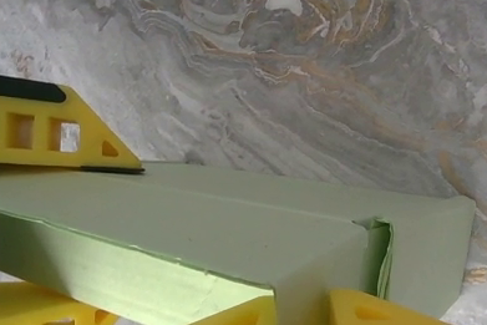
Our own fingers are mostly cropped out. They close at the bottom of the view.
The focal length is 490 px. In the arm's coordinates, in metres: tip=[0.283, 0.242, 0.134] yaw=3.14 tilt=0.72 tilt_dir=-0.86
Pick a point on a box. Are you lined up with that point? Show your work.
Box: pixel (201, 230)
Where the gripper would land, going straight down: (307, 315)
Offset right in the image: about -0.025 m
Offset up in the image: about 0.015 m
Image right, in the arm's axes = (cos(yaw), sin(yaw)) = (cos(3.14), sin(3.14)) = (-1.000, 0.002)
Image up, in the arm's axes = (-sin(yaw), cos(yaw)) = (-0.002, -1.000)
Move = offset right * image right + offset up * image up = -0.025 * (-1.000, 0.002) + 0.015 * (-0.002, -1.000) = (0.025, -0.015) m
Target = tip + move = (0.283, 0.242) + (0.025, -0.015) = (0.308, 0.227) m
Length of the move = sqrt(0.025^2 + (-0.015)^2) = 0.029 m
Lined up (within 0.02 m)? 0.029 >= 0.02, so no
